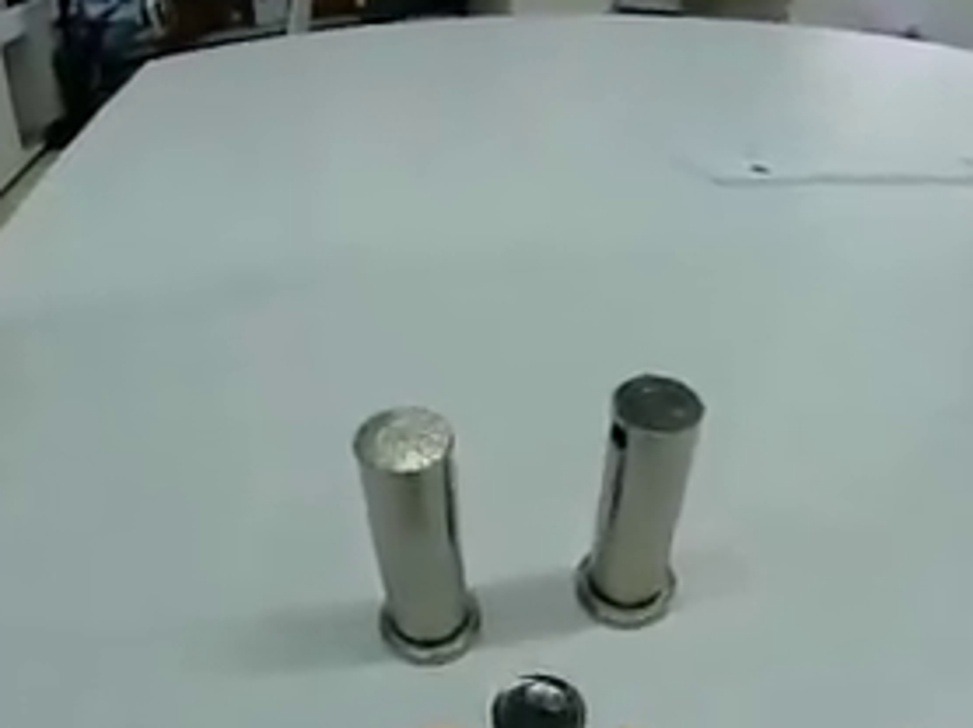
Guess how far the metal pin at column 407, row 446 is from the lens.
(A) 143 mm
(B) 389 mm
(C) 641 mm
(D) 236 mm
(A) 143 mm
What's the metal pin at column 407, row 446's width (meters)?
0.018 m
